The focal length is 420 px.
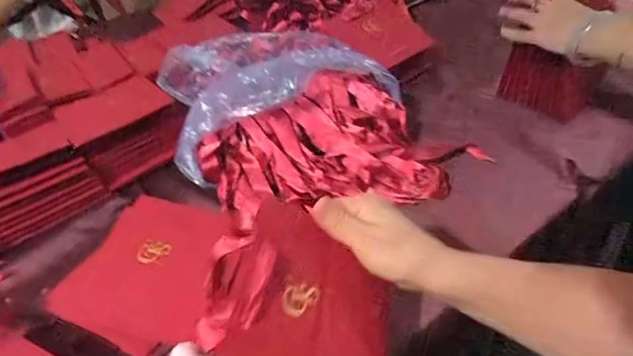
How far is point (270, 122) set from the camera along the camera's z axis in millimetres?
567

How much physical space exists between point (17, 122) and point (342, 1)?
1.931 ft

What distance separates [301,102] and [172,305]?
312 millimetres

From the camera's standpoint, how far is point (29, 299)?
0.466m

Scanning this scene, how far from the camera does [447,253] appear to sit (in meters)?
0.330

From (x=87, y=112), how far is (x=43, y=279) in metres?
0.254

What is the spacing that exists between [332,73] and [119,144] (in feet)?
0.986

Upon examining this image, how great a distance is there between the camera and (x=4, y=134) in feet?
2.052

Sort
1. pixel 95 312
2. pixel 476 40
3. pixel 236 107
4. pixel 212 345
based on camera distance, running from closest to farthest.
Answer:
pixel 212 345 < pixel 95 312 < pixel 236 107 < pixel 476 40

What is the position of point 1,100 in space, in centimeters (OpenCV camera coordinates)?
(-50.1, -12.3, 67.5)

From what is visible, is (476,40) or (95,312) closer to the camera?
(95,312)

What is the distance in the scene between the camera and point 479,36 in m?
1.027

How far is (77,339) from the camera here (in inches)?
16.22

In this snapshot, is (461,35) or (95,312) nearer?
(95,312)

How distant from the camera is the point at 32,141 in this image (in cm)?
60.8

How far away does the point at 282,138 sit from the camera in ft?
1.839

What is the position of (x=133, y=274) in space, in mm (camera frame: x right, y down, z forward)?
(-187, 98, 432)

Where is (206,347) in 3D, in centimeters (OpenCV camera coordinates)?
(-7.4, 11.4, 28.6)

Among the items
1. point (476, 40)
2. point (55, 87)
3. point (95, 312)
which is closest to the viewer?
point (95, 312)

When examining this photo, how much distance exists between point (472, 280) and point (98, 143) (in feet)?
1.549

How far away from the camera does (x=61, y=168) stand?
0.532 meters

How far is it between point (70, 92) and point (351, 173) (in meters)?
0.463

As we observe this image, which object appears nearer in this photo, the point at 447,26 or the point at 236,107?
the point at 236,107
